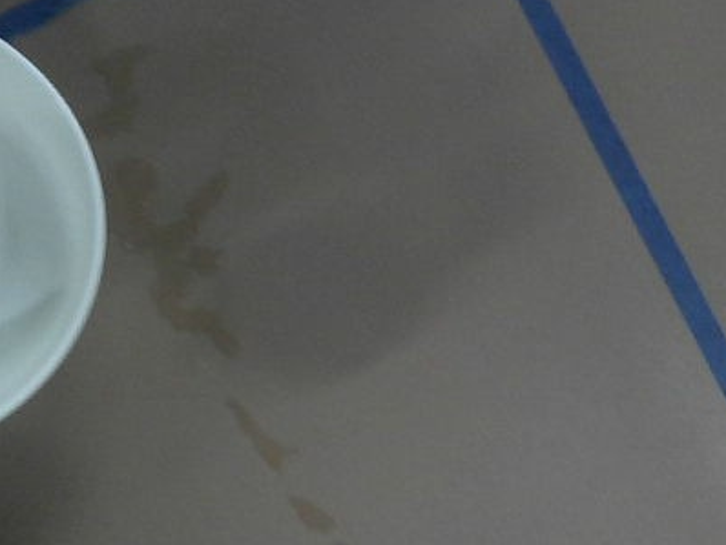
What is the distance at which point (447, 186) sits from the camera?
0.286 metres

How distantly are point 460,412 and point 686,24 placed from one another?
0.501 ft

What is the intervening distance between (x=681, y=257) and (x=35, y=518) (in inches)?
9.22

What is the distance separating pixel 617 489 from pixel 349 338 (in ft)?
0.343

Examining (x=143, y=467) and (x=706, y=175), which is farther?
(x=706, y=175)

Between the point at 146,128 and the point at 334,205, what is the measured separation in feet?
0.216

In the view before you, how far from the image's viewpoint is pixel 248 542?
271mm

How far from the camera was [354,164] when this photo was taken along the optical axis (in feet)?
0.921

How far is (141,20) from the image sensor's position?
273mm

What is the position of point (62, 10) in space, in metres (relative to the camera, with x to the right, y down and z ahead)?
(-0.097, -0.085, 0.272)

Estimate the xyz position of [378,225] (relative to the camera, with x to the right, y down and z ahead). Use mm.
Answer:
(5, -16, 281)

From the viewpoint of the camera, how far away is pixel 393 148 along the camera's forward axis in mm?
283

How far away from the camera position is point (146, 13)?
273 mm

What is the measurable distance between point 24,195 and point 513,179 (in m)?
0.160

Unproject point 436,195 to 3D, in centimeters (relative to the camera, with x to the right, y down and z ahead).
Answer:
(2.4, -2.5, 28.5)

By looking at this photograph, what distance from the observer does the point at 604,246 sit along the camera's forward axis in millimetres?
300

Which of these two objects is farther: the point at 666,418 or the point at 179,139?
the point at 666,418

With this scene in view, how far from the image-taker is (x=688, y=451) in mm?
302

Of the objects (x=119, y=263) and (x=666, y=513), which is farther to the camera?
(x=666, y=513)

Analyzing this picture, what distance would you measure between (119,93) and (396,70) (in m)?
0.091

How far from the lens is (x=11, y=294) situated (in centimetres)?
26.6
